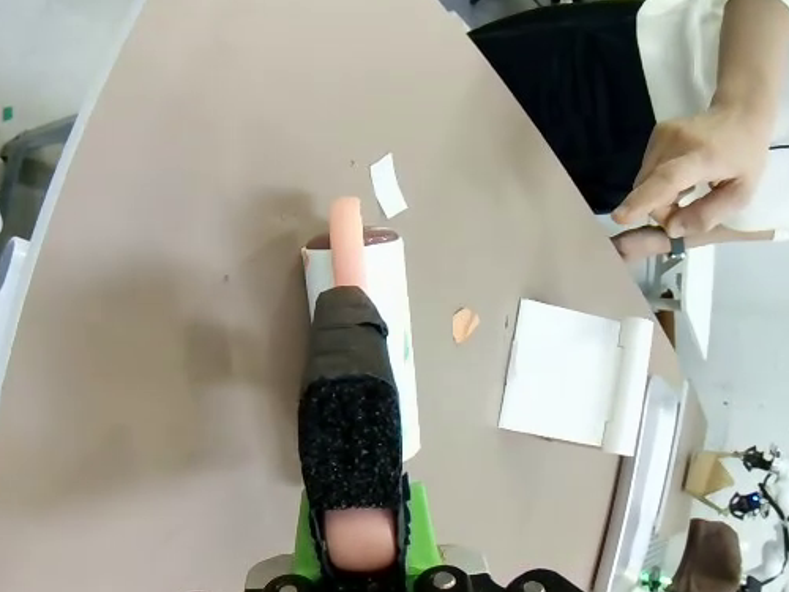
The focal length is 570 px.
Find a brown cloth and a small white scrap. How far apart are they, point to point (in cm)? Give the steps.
Brown cloth: pixel (709, 577), depth ≈ 79.9 cm
Small white scrap: pixel (382, 172), depth ≈ 28.8 cm
Offset across the image ≈ 74.6 cm
Depth offset = 79.9 - 28.8 = 51.1 cm
Straight-line distance = √(offset across the image² + depth offset²) = √(74.6² + 51.1²) = 90.4 cm
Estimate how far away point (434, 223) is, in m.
0.33
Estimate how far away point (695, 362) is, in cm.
363.0
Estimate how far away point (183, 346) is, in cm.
21.5
